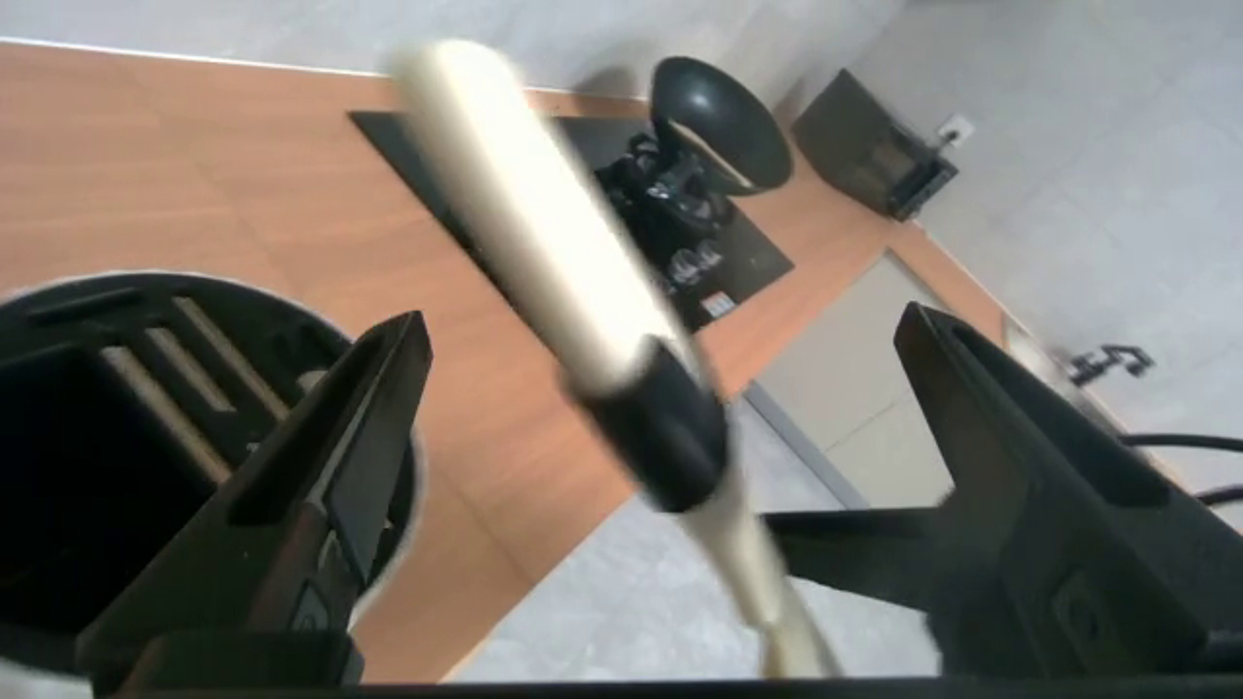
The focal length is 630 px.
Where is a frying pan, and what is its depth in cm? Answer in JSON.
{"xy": [713, 123], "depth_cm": 103.3}
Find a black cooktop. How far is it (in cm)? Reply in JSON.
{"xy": [752, 263], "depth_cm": 102.7}
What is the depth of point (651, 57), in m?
1.129
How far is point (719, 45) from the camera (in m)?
1.284
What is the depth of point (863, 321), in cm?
178.7
